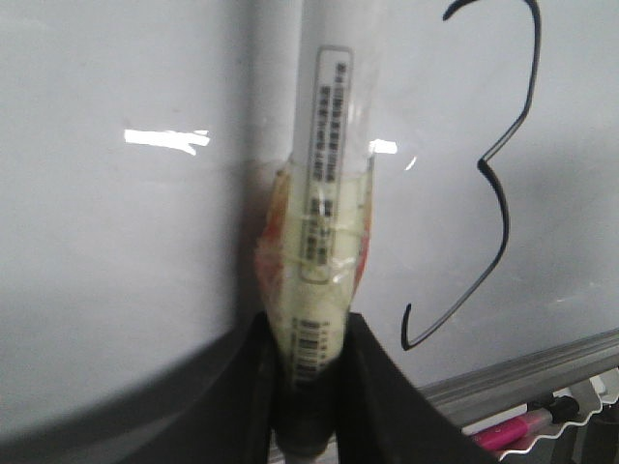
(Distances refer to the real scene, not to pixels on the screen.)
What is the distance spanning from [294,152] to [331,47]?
19 millimetres

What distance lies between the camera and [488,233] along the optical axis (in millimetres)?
157

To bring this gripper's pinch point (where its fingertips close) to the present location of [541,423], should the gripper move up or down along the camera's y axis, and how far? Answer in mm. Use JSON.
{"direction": "down", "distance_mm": 142}

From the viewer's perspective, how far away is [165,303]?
0.103 metres

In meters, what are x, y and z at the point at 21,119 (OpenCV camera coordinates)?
(-0.049, -0.016, 0.082)

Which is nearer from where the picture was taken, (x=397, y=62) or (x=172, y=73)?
(x=172, y=73)

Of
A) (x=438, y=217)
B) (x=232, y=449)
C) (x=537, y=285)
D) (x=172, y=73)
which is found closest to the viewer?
(x=232, y=449)

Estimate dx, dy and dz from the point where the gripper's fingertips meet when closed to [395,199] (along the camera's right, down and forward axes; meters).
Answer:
(0.024, -0.037, 0.015)

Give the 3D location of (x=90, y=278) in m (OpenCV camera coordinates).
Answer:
(-0.043, 0.013, 0.095)

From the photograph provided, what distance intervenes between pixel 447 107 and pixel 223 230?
7.1 cm

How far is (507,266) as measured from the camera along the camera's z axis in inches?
6.62

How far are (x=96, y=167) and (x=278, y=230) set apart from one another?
3.6 cm

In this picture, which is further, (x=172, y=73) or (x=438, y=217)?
(x=438, y=217)

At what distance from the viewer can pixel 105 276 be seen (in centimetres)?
9.6

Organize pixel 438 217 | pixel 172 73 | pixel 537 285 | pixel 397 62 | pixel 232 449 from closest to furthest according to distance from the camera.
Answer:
pixel 232 449
pixel 172 73
pixel 397 62
pixel 438 217
pixel 537 285

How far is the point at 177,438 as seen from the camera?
65 mm

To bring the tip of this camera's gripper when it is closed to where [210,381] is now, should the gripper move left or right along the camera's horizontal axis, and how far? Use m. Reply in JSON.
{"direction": "left", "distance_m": 0.024}

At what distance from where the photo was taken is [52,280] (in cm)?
9.2

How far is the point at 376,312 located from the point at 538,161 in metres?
0.075

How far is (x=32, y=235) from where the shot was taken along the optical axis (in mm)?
88

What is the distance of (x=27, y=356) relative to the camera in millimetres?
95

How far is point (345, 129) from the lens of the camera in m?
0.083

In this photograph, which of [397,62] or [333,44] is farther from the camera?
[397,62]

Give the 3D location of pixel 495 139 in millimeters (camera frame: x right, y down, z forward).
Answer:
(56, -22, 145)

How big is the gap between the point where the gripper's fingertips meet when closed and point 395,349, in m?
0.043

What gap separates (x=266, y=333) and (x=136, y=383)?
32mm

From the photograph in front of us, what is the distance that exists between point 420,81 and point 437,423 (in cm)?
8.4
